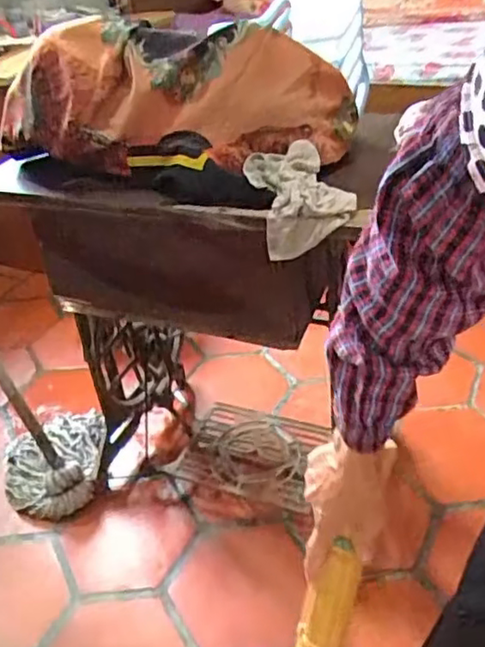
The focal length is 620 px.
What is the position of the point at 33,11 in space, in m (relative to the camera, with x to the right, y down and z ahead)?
(-0.676, -1.006, 1.912)

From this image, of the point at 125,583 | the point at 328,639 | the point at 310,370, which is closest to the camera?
the point at 328,639

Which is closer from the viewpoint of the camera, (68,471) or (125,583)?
(125,583)

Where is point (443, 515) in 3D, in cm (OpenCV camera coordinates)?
(38.2, 36.4, 122.6)

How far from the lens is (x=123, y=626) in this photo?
1112 mm

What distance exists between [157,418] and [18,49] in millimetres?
1240

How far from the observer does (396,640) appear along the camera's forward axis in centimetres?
102.9

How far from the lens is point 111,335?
1.179 metres

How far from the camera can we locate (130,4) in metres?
2.279

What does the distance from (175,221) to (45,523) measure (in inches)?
30.17

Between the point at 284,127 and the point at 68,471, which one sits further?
the point at 68,471

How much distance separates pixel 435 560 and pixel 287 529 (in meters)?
0.273

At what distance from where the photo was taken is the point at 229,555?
46.58 inches

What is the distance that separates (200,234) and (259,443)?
642 mm

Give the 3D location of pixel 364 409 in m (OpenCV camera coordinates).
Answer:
(0.094, 0.065, 0.487)

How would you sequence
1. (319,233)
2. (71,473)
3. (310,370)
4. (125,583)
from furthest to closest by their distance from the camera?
(310,370)
(71,473)
(125,583)
(319,233)

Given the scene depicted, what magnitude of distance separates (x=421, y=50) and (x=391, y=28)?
0.340 m

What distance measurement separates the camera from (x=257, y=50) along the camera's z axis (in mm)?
794

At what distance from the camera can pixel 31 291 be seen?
1.973 metres

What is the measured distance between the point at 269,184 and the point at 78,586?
2.709 feet

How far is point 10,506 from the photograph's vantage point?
1312mm

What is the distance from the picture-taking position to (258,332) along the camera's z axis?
100.9cm

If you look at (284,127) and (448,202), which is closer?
(448,202)
